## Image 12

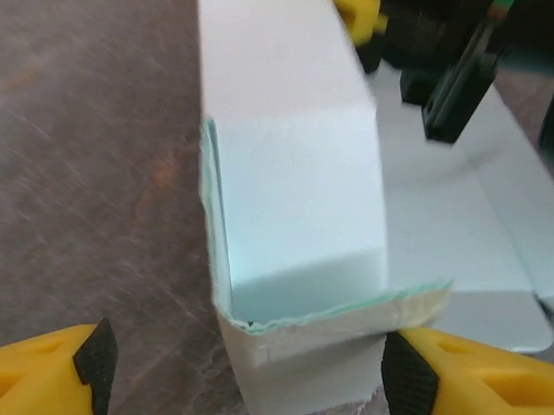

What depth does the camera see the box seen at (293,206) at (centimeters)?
8.9 centimetres
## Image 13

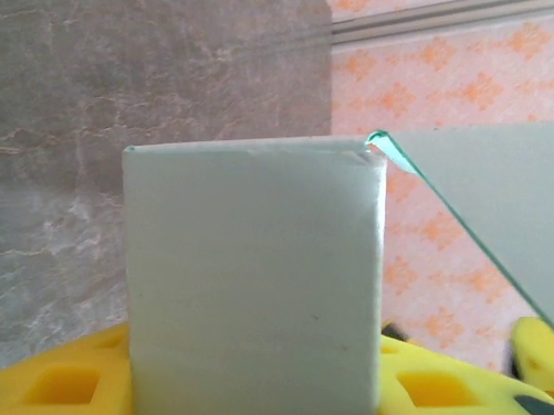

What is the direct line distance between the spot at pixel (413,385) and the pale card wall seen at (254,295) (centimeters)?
3.1 centimetres
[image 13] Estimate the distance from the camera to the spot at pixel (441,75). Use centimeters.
69.5 centimetres
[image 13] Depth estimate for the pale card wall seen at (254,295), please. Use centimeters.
6.4 centimetres
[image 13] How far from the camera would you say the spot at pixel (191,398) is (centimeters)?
6.7 centimetres
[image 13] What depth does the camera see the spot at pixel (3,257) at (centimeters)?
19.2 centimetres
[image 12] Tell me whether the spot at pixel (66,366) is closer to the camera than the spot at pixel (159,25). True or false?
true
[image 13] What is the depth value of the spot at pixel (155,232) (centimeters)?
6.5 centimetres
